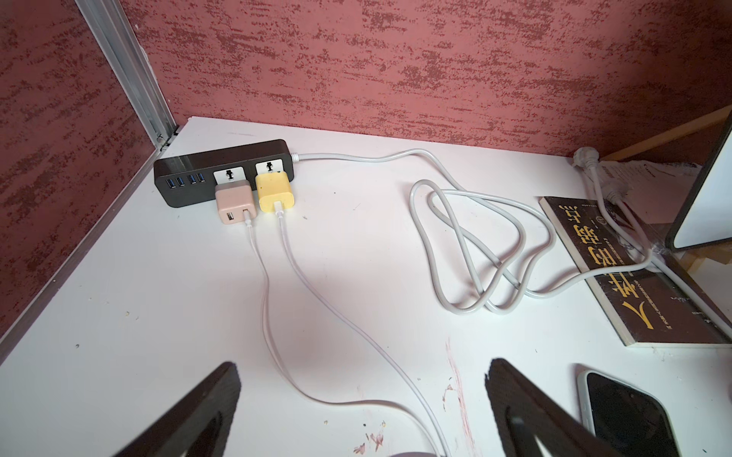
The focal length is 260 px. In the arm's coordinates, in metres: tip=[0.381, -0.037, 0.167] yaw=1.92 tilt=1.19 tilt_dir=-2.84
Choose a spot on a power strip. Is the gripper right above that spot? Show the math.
Power strip: at (189, 175)
Going straight down, the gripper lands at: (340, 423)
Error right in the image ≈ -0.192 m
Error up in the image ≈ 0.217 m
Image right, in the arm's axes = (cos(yaw), sin(yaw)) = (cos(1.92), sin(1.92)) = (-0.342, 0.940)
Image up, in the arm's axes = (-sin(yaw), cos(yaw)) = (-0.940, -0.342)
Move = error right × image right + error up × image up = -0.192 × (-0.342, 0.940) + 0.217 × (-0.940, -0.342) = (-0.138, -0.255) m
New position = tip + move = (0.381, -0.037) + (-0.138, -0.255) = (0.243, -0.292) m
Distance to move = √((-0.138)² + (-0.255)²) = 0.290 m
Lined up (within 0.02 m)? 0.290 ≥ 0.02, so no
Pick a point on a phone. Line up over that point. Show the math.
Phone: at (623, 414)
Going straight down, the gripper lands at: (340, 423)
Error right in the image ≈ 0.257 m
Error up in the image ≈ 0.007 m
Image right, in the arm's axes = (cos(yaw), sin(yaw)) = (cos(1.92), sin(1.92)) = (-0.342, 0.940)
Image up, in the arm's axes = (-sin(yaw), cos(yaw)) = (-0.940, -0.342)
Move = error right × image right + error up × image up = 0.257 × (-0.342, 0.940) + 0.007 × (-0.940, -0.342) = (-0.094, 0.239) m
New position = tip + move = (0.381, -0.037) + (-0.094, 0.239) = (0.287, 0.202) m
Distance to move = √((-0.094)² + 0.239²) = 0.257 m
Lined up to begin with (within 0.02 m)? 0.257 ≥ 0.02, so no
